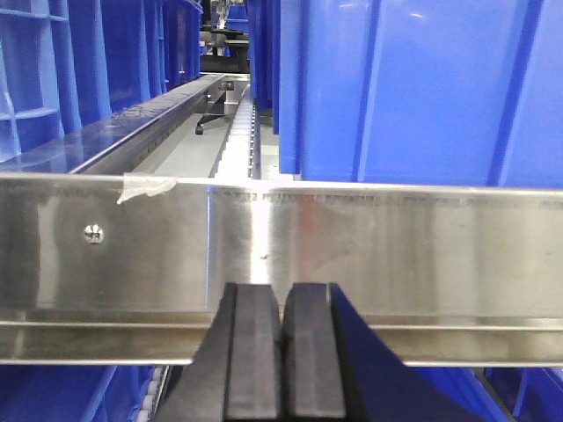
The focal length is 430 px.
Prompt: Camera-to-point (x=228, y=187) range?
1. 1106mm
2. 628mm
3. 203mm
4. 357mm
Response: 3

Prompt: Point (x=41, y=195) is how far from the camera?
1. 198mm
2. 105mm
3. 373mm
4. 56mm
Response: 1

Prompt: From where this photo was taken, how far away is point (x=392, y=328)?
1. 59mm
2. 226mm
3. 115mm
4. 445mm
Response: 2

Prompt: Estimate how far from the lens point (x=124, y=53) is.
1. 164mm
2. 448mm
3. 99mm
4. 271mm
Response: 2

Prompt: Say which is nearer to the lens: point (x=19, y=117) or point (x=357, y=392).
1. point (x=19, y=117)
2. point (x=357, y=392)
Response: 2

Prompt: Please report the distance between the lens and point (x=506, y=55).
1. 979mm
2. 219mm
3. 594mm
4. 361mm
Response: 2

